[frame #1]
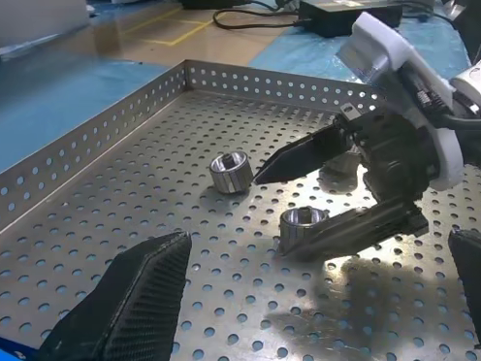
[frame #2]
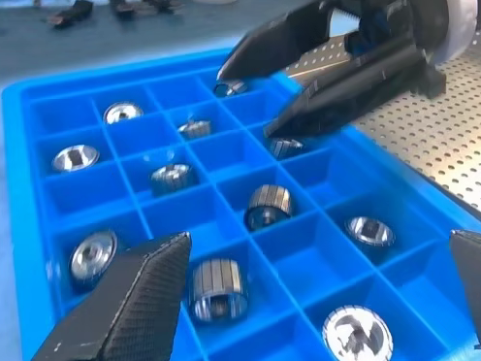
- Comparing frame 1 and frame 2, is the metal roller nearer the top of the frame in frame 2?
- No.
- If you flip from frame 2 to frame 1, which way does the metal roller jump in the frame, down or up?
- Up.
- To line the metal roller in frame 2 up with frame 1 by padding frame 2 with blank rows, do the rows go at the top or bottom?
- Bottom.
